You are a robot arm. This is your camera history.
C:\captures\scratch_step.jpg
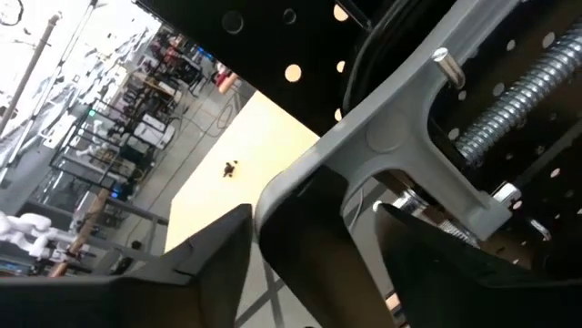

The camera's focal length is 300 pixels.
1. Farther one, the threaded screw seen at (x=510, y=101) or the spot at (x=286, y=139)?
That's the spot at (x=286, y=139).
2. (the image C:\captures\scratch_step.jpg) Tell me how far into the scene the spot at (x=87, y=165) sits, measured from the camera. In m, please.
Close to 3.73 meters.
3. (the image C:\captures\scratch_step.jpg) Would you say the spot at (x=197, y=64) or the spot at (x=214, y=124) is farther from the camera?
The spot at (x=197, y=64) sits farther back.
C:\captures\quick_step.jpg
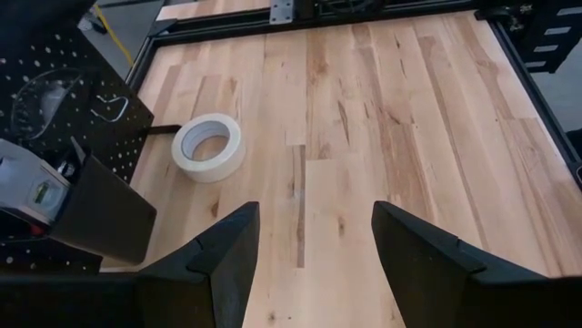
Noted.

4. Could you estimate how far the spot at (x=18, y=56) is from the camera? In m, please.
The depth is 0.32 meters.
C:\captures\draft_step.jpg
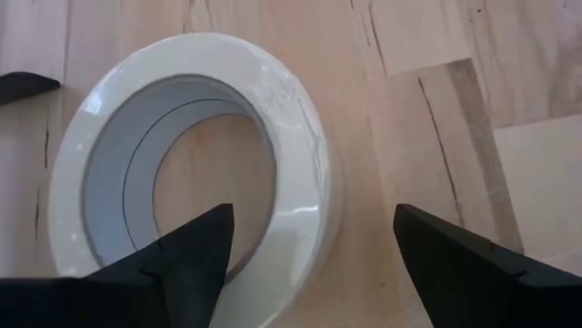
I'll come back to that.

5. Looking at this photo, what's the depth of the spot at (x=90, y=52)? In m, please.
Close to 0.16 meters.
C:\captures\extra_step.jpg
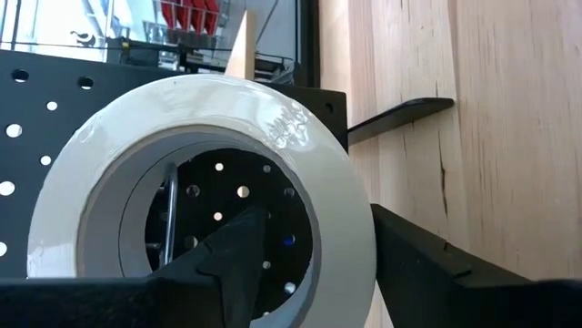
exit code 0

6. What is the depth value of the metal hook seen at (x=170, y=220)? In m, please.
I'd say 0.13 meters.
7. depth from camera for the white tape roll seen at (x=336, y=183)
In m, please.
The camera is 0.09 meters from the white tape roll seen at (x=336, y=183).
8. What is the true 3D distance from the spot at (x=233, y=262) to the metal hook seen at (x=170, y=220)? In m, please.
It comes to 0.08 meters.
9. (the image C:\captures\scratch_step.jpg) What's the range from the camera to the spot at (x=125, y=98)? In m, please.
The camera is 3.80 meters from the spot at (x=125, y=98).
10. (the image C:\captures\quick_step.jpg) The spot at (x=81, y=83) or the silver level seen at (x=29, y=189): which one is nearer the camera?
The silver level seen at (x=29, y=189), it seems.
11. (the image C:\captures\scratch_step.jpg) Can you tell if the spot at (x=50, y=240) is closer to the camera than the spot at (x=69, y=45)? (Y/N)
Y
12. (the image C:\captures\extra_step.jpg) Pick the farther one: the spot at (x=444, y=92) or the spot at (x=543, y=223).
The farther one is the spot at (x=444, y=92).
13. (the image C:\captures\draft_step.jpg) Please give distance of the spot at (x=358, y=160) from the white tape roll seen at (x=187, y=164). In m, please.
The distance is about 0.08 meters.
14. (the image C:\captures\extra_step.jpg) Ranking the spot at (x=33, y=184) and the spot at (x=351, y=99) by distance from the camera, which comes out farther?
Looks like the spot at (x=351, y=99).
